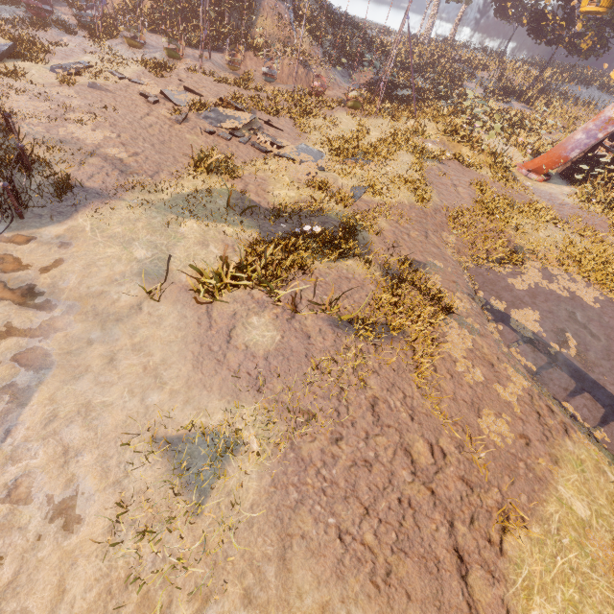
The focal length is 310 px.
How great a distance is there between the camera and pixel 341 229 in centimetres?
1001

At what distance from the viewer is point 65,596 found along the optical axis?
12.7 feet

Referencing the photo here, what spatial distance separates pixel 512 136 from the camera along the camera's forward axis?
24406mm

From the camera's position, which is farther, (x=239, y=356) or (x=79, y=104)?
(x=79, y=104)

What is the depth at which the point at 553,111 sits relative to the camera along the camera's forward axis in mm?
32719

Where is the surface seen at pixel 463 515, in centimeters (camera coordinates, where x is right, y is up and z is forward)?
(281, -374, 550)

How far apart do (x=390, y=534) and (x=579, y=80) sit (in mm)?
61715

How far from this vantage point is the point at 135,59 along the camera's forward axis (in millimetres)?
18672

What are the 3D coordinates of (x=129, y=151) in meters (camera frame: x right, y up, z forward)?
(-6.17, 5.43, 10.70)

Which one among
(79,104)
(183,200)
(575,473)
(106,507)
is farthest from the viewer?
(79,104)

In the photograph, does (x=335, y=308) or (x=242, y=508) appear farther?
(x=335, y=308)

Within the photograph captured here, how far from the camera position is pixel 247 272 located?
25.5 ft

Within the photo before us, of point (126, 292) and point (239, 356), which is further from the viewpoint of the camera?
point (126, 292)

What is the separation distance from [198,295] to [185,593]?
532 cm

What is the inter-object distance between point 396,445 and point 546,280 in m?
11.1

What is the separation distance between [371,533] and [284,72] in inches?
1135

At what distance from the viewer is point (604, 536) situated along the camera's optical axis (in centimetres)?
591

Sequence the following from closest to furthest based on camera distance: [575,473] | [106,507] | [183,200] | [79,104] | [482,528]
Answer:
[106,507] < [482,528] < [575,473] < [183,200] < [79,104]

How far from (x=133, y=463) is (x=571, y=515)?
8098 millimetres

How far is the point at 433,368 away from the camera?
756 centimetres

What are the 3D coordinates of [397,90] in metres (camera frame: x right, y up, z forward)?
(8.19, 19.54, 27.73)

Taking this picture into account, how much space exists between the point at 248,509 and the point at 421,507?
3.02m

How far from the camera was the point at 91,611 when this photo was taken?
12.6 ft
